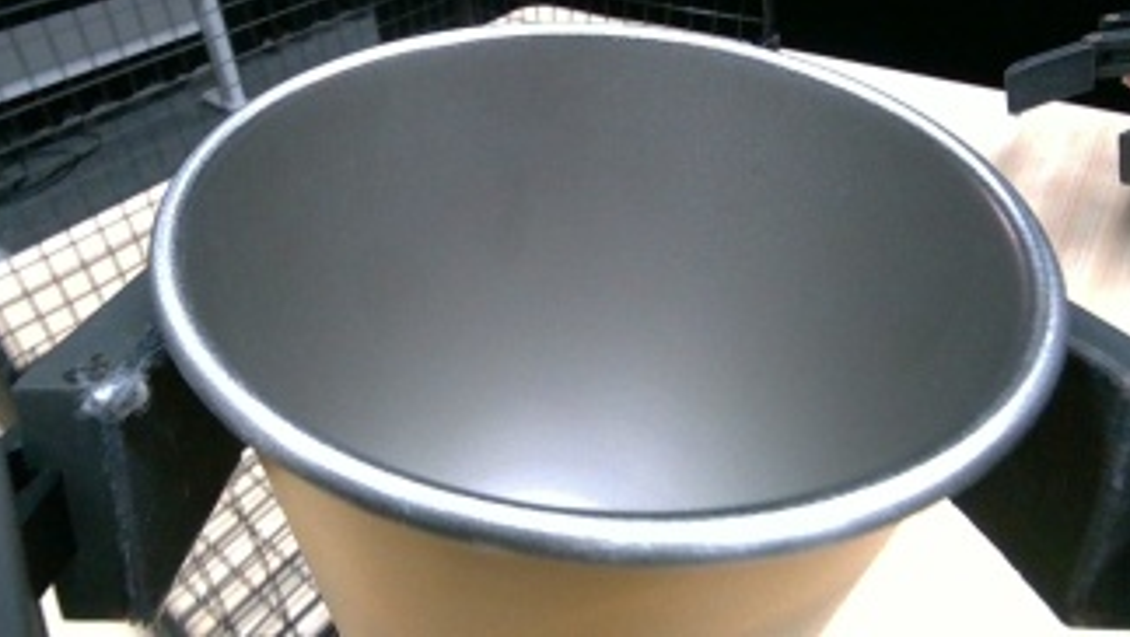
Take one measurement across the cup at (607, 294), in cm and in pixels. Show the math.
Actual size ≈ 7.3 cm
Endpoints: (155, 294), (1061, 294)
Size in the image = 1061 − 155 = 906 px
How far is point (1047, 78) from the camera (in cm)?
36.5
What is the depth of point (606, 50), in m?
0.101
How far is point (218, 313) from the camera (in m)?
0.070
